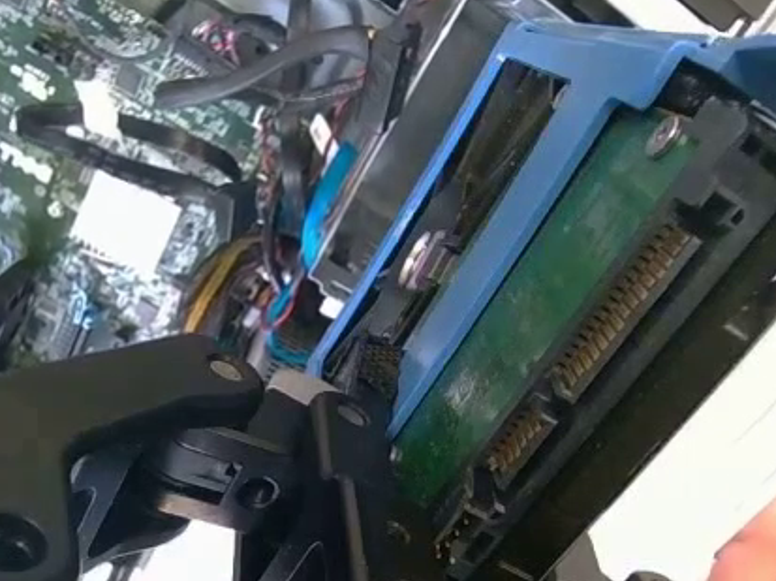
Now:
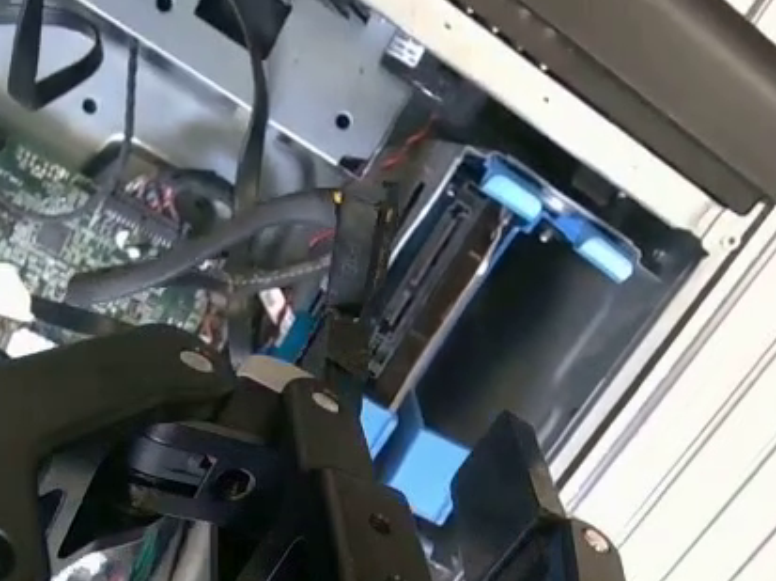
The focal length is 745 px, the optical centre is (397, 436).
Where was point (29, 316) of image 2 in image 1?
[116, 133]
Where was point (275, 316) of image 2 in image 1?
[322, 149]
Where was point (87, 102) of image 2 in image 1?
out of view
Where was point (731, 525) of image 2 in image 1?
[749, 379]
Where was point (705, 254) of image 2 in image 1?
hidden
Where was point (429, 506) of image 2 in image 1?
hidden
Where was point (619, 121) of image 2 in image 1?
out of view
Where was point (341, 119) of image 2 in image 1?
out of view
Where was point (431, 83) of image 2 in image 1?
out of view
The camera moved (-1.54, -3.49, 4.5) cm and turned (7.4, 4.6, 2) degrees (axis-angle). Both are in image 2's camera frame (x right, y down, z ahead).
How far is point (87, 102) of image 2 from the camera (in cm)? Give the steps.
Match in image 1: out of view, so can't triangulate
Depth by eye ≈ 30.9 cm
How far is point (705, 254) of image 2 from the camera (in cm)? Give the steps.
Match in image 1: hidden, so can't triangulate
Depth by eye ≈ 19.3 cm
